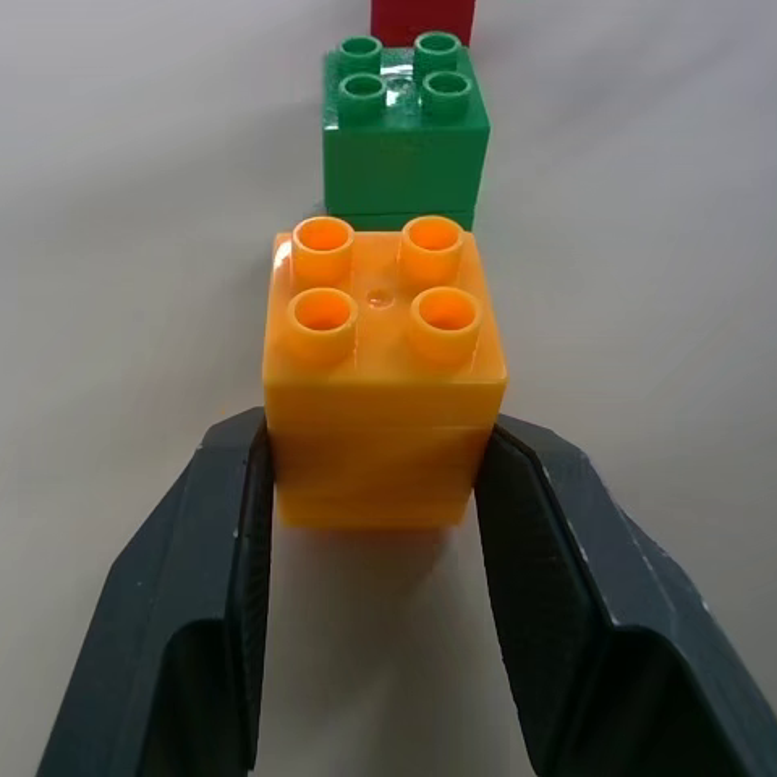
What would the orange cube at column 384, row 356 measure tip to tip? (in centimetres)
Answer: 5 cm
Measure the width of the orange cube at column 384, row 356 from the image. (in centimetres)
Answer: 3 cm
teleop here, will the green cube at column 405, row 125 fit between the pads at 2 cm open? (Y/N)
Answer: N
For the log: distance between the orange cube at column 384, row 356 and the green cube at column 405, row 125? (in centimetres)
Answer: 6 cm
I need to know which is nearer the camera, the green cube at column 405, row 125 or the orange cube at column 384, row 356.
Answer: the orange cube
